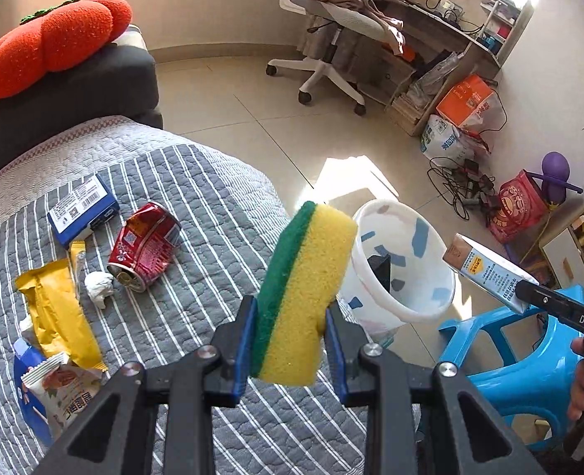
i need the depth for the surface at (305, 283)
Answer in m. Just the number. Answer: 0.110
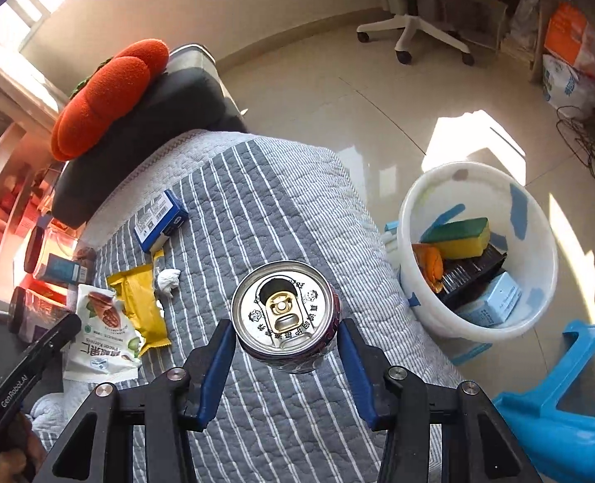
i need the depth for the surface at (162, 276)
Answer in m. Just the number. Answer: 0.309
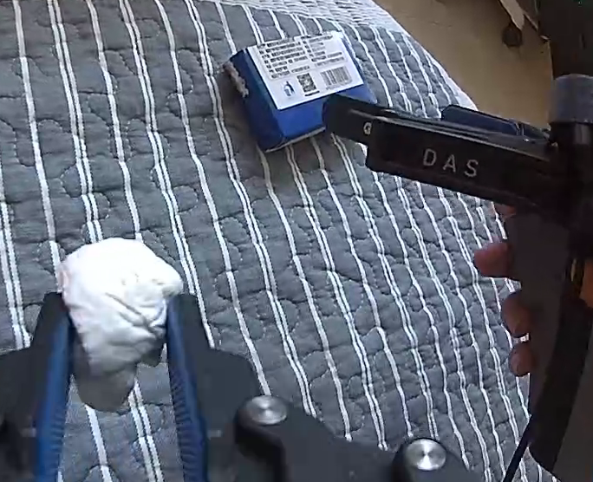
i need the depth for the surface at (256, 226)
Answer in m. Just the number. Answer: 0.283
